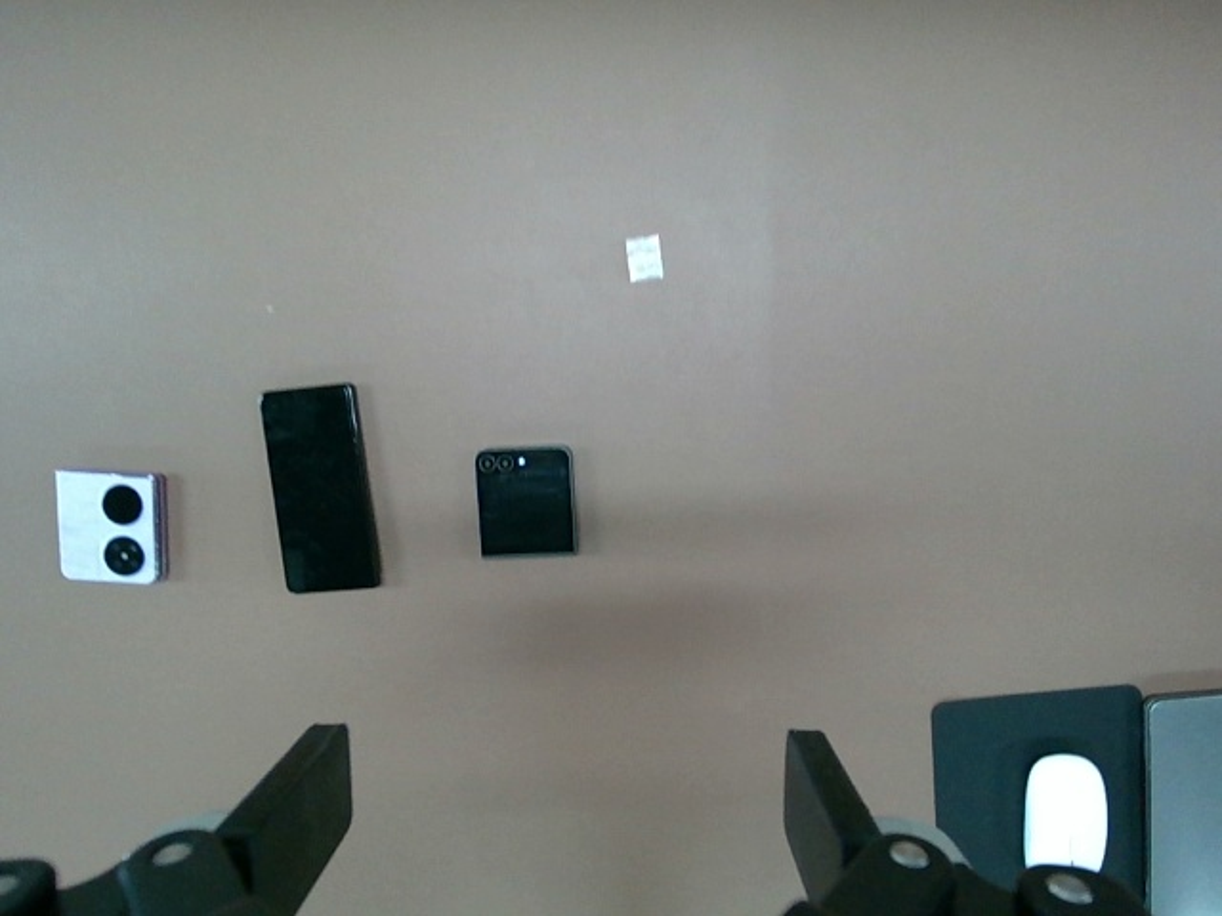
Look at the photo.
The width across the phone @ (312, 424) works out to 0.074 metres.
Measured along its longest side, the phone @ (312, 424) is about 0.153 metres.
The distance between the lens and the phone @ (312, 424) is 0.550 metres.
